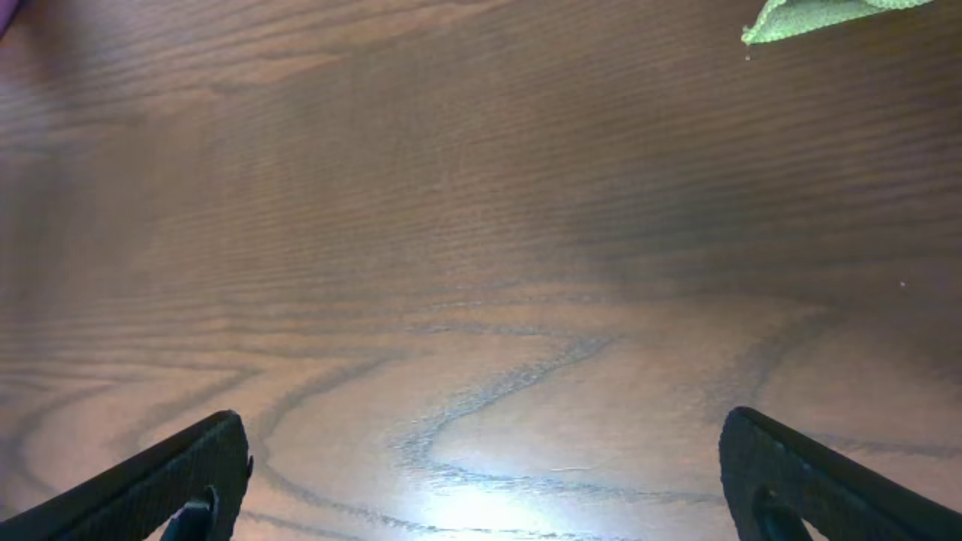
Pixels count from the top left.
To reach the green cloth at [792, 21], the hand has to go right.
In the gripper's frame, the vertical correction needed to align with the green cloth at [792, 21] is 3 inches up.
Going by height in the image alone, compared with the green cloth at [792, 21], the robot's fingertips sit lower.
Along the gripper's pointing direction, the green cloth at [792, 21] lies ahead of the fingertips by 6 inches.
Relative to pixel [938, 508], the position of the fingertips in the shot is higher.
